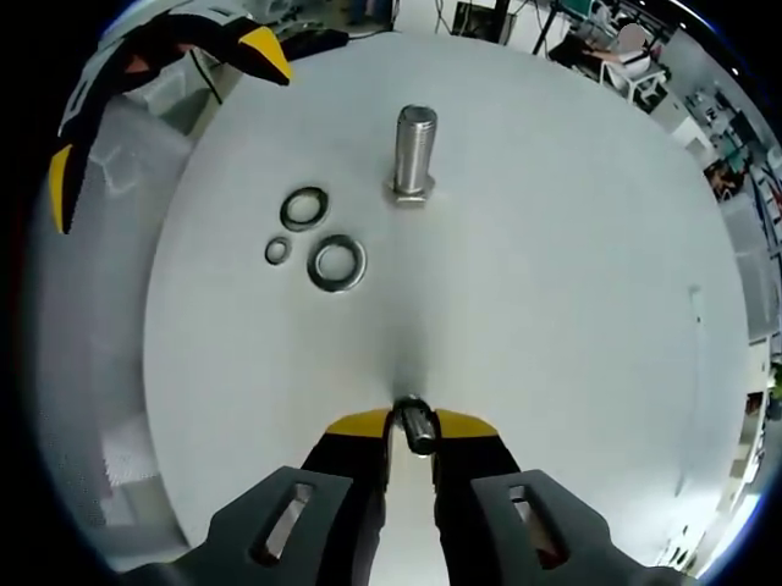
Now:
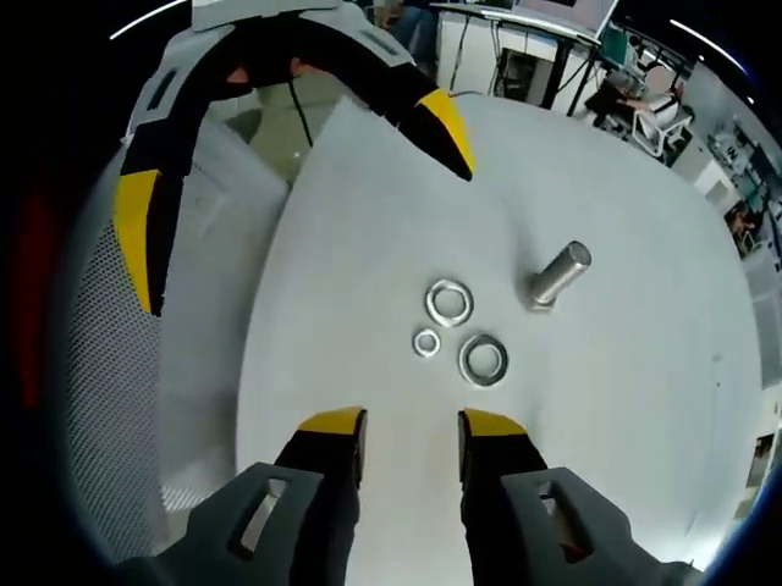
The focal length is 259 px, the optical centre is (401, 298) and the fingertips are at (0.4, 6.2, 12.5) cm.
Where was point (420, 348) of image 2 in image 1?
[271, 257]
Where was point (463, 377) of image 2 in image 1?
[312, 283]
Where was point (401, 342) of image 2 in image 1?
[255, 256]
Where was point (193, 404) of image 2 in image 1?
[114, 360]
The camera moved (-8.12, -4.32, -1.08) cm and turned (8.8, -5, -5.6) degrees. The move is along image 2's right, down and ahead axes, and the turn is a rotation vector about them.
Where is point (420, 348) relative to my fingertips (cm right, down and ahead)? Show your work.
Same point in image 1: (271, 257)
Lens distortion: too large to triangulate
Estimated depth ~ 17.1 cm
Right of the camera = (x - centre x) * depth / focal length = (420 - 401) * 17.1 / 259 = 1.3 cm
Down from the camera = (y - centre y) * depth / focal length = (348 - 298) * 17.1 / 259 = 3.3 cm
Offset = (right, down, depth) - fingertips = (1.3, 3.3, 17.1) - (0.4, 6.2, 12.5) = (0.9, -2.9, 4.6) cm
Would the fingertips close on that exact spot? no
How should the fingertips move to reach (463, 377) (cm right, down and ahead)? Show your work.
Same point in image 1: (312, 283)
Lens distortion: small
Corrected for the turn = (312, 283) rotated by (-8.8, 5, 5.6) degrees = (336, 315)
Disparity in x = 336 - 463 = -127 px
Pixels from centre = 336 - 401 = -65 px
Depth = (focal length * move right - pixels from centre * move ahead) / disparity = (259 * (-8.12) - (-65) * (-1.08)) / (-127) = (-2103.08 - 70.2) / (-127) = -2173.28 / (-127) = 17.1 cm
Right of the camera ~ 4.3 cm
Down from the camera ~ 5.6 cm
Offset = (right, down, depth) - fingertips = (4.3, 5.6, 17.1) - (0.4, 6.2, 12.5) = (3.9, -0.6, 4.6) cm
Would the fingertips close on that exact spot? no
